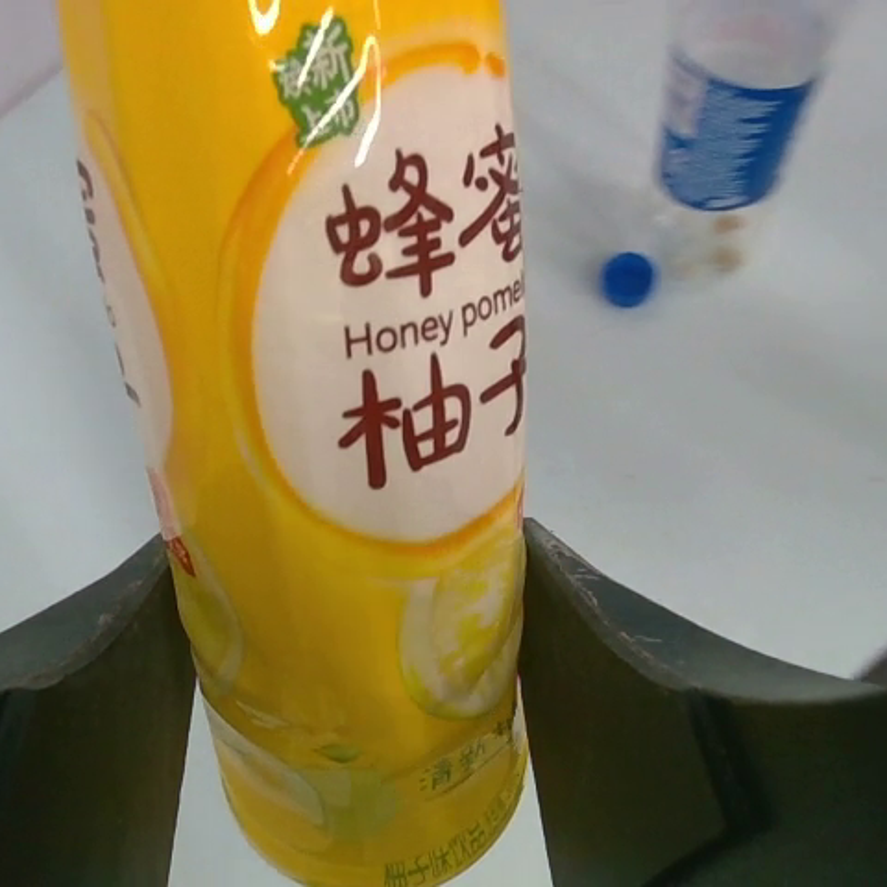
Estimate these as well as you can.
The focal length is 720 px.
Query: Find the true width of the blue cap at column 627, row 278.
Result: 0.03 metres
Query: Tell which is farther away: the blue printed label at column 729, row 133 or the yellow bottle at column 298, row 165.
Result: the blue printed label
